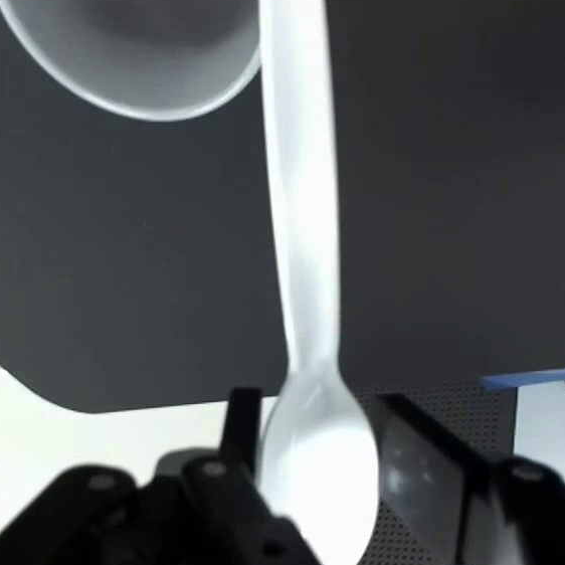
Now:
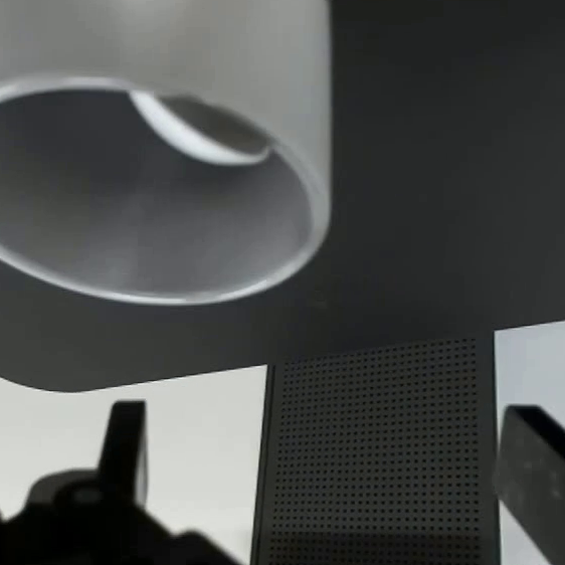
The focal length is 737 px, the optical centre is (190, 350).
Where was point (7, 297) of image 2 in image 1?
[43, 277]
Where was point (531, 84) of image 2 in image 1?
[510, 77]
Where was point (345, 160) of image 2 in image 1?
[350, 146]
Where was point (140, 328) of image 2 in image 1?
[157, 331]
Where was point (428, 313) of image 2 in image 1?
[425, 342]
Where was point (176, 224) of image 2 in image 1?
[173, 63]
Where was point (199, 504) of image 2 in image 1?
out of view
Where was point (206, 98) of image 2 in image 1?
out of view
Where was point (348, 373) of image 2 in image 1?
hidden
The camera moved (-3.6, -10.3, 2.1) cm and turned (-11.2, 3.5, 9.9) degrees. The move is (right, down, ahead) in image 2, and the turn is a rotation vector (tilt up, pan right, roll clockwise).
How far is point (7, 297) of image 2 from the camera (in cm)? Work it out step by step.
In image 1: (43, 277)
Lens distortion: small
Without the rotation = (43, 277) rotated by (11.2, -3.5, -9.9) degrees = (-34, 157)
Disparity in y = 157 − 297 = -140 px
Pixels from centre = 157 − 350 = -193 px
Depth = (focal length × move down − pixels from centre × move ahead) / disparity = (737 × (-10.3) − (-193) × 2.1) / (-140) = (-7591.1 − (-405.3)) / (-140) = -7185.8 / (-140) = 51.3 cm
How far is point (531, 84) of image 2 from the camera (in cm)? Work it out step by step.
In image 1: (510, 77)
Lens distortion: small
Without the rotation = (510, 77) rotated by (11.2, -3.5, -9.9) degrees = (420, -146)
Disparity in y = -146 − 84 = -230 px
Pixels from centre = -146 − 350 = -496 px
Depth = (focal length × move down − pixels from centre × move ahead) / disparity = (737 × (-10.3) − (-496) × 2.1) / (-230) = (-7591.1 − (-1041.6)) / (-230) = -6549.5 / (-230) = 28.5 cm
